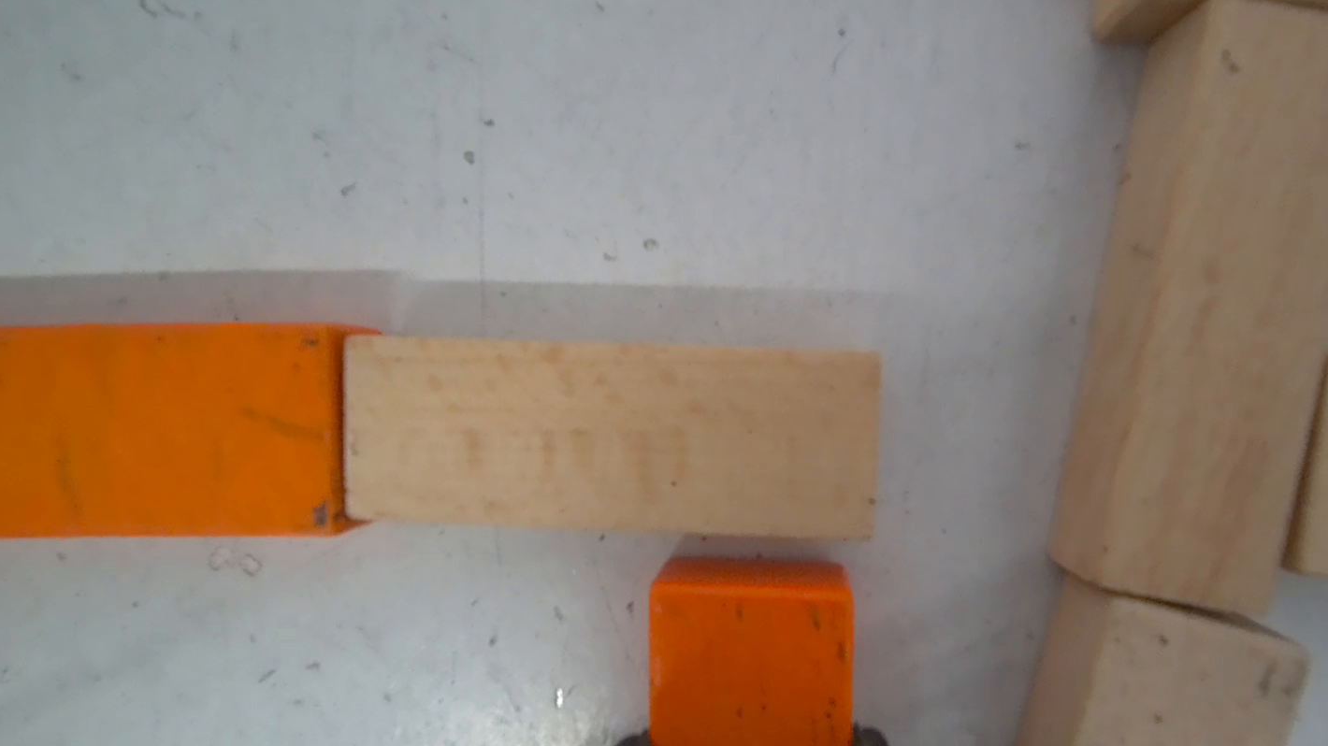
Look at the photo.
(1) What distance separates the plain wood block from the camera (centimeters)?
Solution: 8.9 cm.
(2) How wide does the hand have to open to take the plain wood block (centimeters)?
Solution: 2.5 cm.
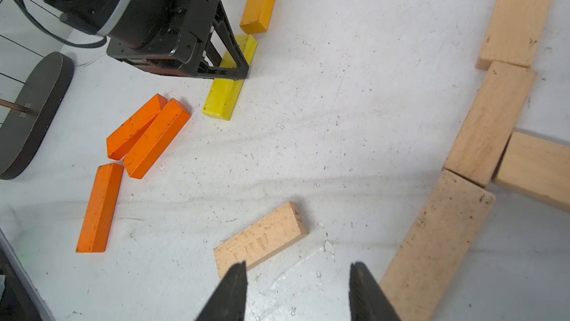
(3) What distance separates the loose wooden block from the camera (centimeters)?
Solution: 20.1 cm.
